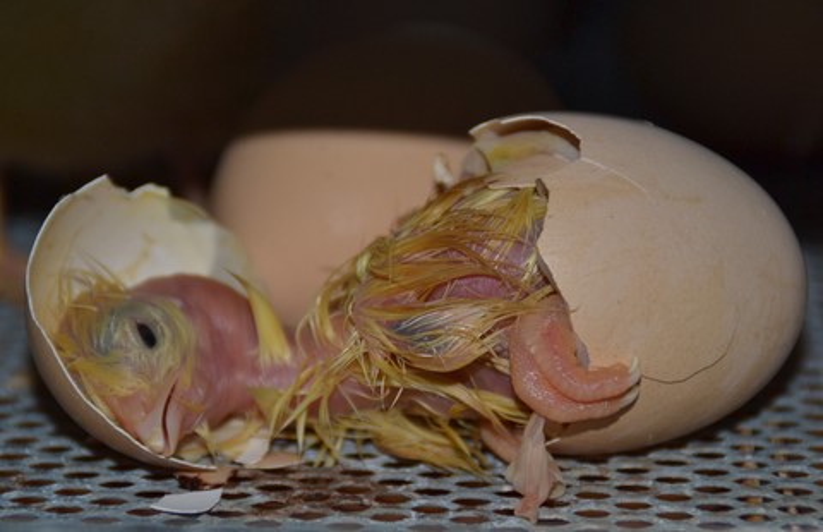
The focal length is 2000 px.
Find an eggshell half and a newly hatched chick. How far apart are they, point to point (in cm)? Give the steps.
Eggshell half: pixel (657, 268), depth ≈ 24.5 cm
Newly hatched chick: pixel (362, 347), depth ≈ 25.5 cm
Offset in the image plane ≈ 3.8 cm
Depth offset = 25.5 - 24.5 = 1.0 cm
Total distance = √(offset in the image plane² + depth offset²) = √(3.8² + 1.0²) = 3.9 cm
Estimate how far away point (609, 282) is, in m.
0.24
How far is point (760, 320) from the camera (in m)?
0.25
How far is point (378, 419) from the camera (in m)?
0.26
